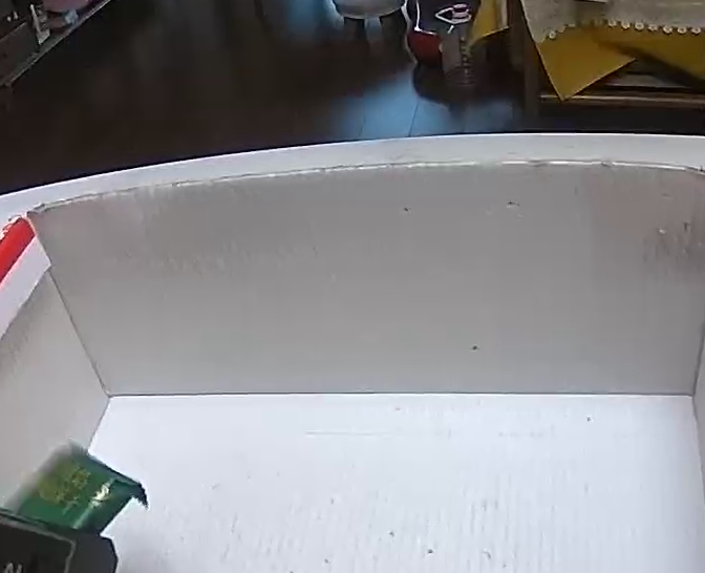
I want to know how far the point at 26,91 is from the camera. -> 3.166 m
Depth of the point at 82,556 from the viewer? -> 0.169 m
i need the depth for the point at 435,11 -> 2.547 m
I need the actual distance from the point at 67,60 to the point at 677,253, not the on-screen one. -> 3.596 m
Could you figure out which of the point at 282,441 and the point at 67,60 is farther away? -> The point at 67,60
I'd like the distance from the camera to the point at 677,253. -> 0.268 m
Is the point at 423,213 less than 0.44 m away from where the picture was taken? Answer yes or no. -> Yes
